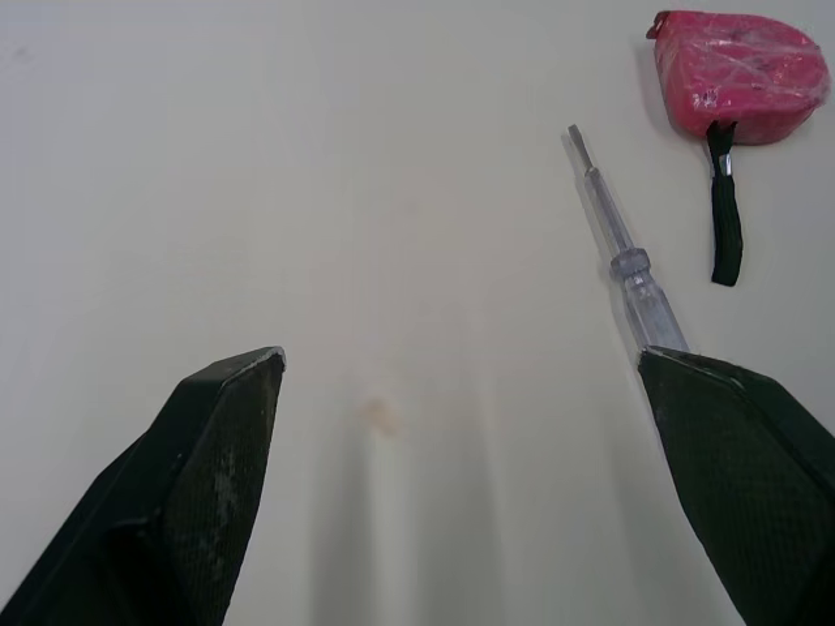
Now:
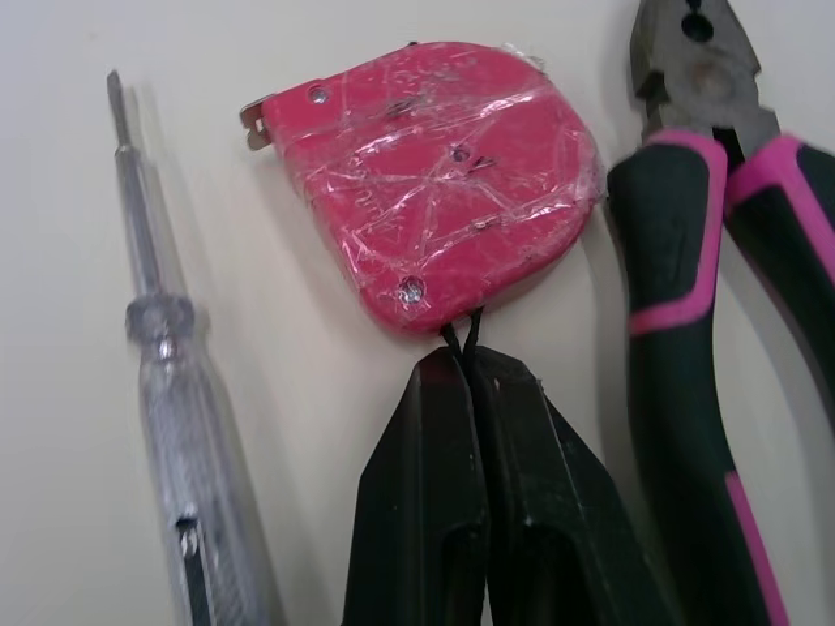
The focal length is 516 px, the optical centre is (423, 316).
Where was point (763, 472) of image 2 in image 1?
out of view
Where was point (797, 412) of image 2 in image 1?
out of view
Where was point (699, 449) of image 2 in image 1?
out of view
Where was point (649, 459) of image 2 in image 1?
out of view
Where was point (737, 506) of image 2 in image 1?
out of view
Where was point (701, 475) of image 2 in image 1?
out of view
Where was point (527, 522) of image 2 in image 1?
on the gripper
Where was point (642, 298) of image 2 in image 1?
out of view
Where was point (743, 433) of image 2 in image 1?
out of view
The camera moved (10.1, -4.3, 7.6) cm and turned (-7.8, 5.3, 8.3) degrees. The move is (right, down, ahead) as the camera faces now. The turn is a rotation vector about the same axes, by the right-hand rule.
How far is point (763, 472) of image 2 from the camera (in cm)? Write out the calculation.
Match in image 1: out of view, so can't triangulate
Estimated depth ≈ 9.1 cm
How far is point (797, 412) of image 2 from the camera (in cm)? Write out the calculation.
Match in image 1: out of view, so can't triangulate
Estimated depth ≈ 9.4 cm
